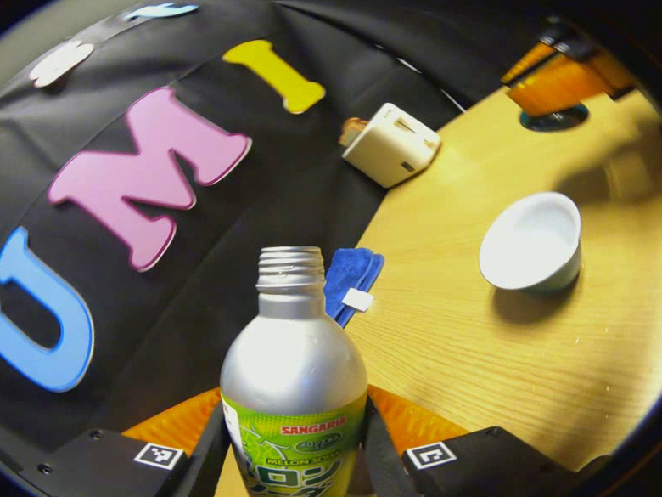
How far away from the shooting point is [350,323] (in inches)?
16.77

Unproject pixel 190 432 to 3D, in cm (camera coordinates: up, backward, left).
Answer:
(-8.0, -7.1, 5.2)

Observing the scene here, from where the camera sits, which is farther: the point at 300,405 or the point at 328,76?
the point at 328,76

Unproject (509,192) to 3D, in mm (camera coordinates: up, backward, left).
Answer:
(81, -280, -223)

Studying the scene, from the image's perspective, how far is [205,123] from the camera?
1.519 feet

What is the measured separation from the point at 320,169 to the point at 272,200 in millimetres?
150

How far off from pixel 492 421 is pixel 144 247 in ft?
1.71

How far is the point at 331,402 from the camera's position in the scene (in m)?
0.08

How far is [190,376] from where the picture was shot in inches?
16.32

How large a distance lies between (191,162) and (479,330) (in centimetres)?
52.5

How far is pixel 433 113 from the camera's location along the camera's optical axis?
0.76 meters

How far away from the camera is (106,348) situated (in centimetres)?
33.4

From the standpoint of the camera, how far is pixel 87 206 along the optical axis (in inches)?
13.49

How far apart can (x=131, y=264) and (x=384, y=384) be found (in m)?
0.44

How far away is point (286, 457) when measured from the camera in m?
0.07

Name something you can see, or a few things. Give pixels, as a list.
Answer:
- uncapped water bottle (295, 394)
- open teacup (531, 251)

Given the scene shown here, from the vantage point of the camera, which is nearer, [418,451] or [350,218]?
[418,451]

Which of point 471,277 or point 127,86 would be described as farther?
point 127,86
